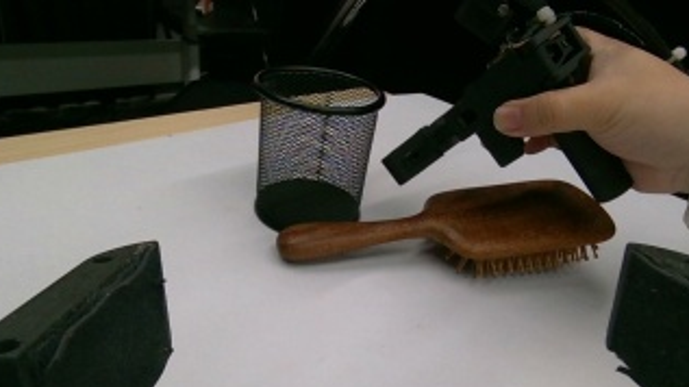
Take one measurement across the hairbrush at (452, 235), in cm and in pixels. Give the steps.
True size ≈ 23.7 cm
Edge pixels: (280, 255), (610, 218)
Size in the image = √((610 − 280)² + (255 − 218)²) = 332 px
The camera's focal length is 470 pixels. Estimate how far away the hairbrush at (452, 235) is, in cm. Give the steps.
Distance = focal length × true size ÷ size in the image = 470 × 23.7 ÷ 332 = 33.6 cm
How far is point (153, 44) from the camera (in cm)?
162.0
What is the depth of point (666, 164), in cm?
26.1
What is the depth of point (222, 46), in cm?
193.7
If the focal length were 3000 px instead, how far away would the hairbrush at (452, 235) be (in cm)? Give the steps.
Distance = focal length × true size ÷ size in the image = 3000 × 23.7 ÷ 332 = 214.2 cm
